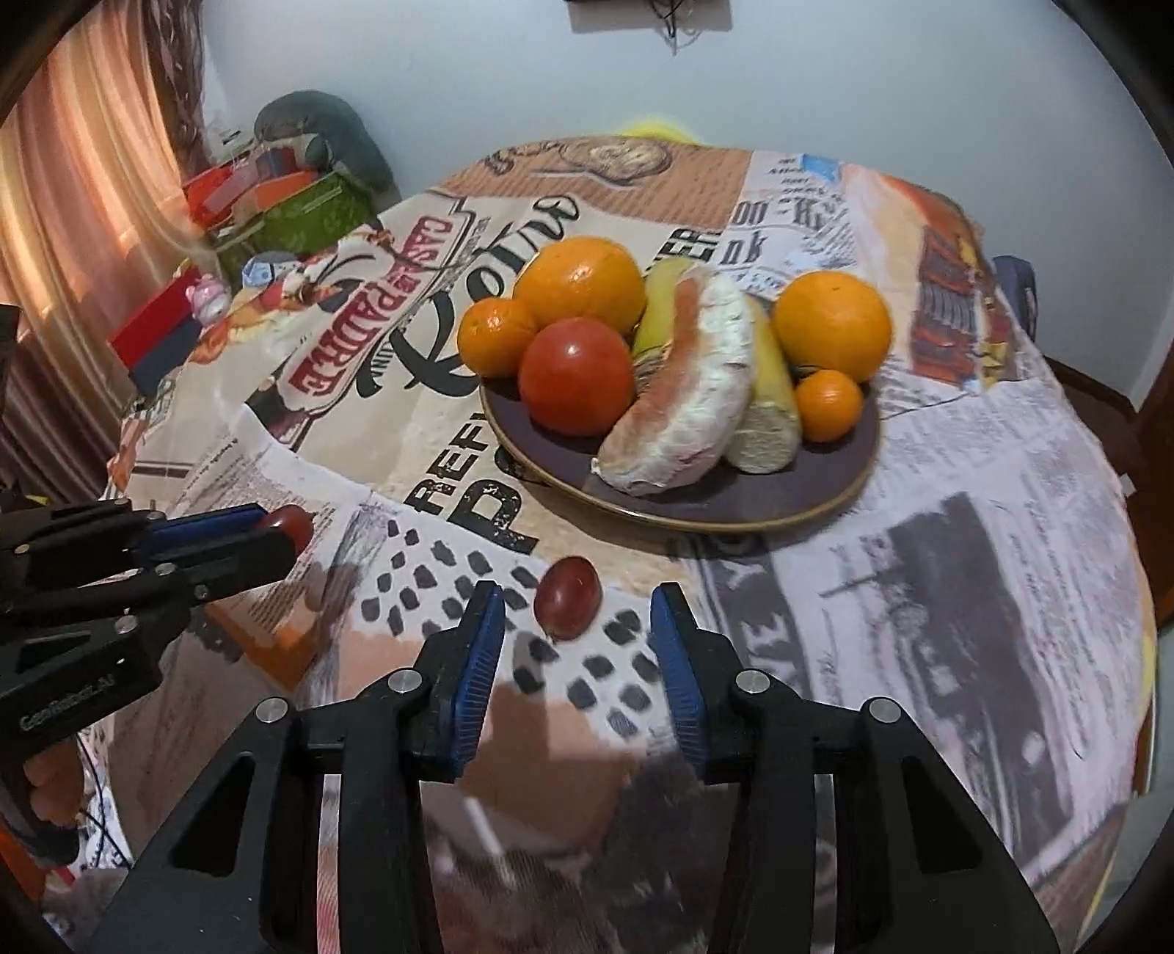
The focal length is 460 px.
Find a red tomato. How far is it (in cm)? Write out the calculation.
Position in the image: (577, 379)
Endpoints: (576, 318), (576, 437)
Apparent size = 437 - 318 = 119 px
True size ~ 4.7 cm
Depth = focal length * true size / apparent size = 460 * 4.7 / 119 = 18.2 cm
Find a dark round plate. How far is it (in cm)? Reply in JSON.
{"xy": [821, 481], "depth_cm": 15.9}
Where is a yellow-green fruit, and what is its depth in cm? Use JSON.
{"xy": [768, 439], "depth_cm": 16.3}
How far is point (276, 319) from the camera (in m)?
0.286
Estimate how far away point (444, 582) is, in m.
0.165
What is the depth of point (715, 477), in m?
0.174
